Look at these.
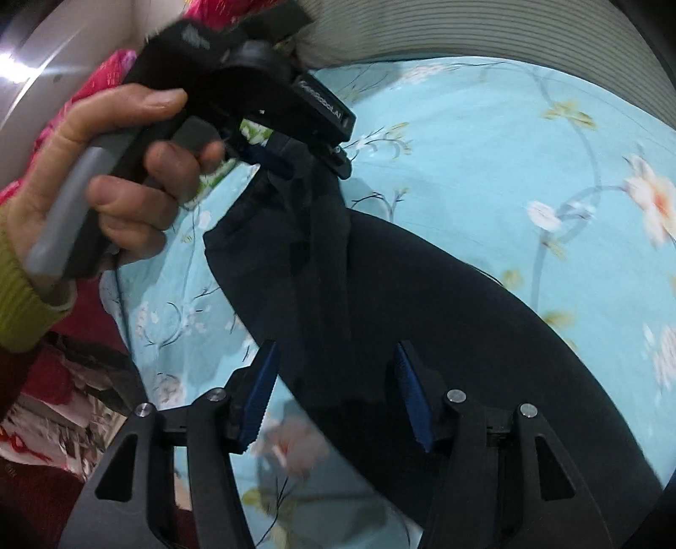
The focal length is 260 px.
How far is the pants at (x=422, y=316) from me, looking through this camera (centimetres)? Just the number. 17.5
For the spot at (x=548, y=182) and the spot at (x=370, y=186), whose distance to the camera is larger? spot at (x=370, y=186)
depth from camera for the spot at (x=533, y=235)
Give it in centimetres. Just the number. 18.7
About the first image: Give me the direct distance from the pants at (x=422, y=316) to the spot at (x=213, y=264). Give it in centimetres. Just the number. 25.5
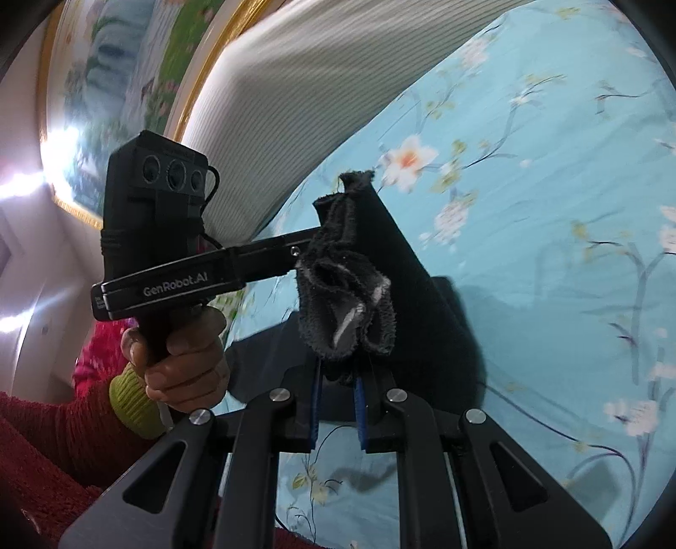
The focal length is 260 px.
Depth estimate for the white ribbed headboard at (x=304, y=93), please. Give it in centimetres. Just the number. 42.2
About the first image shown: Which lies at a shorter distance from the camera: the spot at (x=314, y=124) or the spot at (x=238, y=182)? spot at (x=314, y=124)
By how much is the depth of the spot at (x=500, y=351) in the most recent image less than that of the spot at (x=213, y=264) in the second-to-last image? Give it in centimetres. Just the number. 12.5
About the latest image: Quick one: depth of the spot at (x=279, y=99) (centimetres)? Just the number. 43.4
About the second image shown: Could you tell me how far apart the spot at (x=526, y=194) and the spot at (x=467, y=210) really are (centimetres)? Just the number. 7.9
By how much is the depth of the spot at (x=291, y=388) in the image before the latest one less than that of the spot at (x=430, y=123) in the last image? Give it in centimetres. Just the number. 15.7
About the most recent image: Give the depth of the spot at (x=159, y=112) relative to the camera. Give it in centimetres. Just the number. 64.4
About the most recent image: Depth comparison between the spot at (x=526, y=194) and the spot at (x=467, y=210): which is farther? spot at (x=467, y=210)
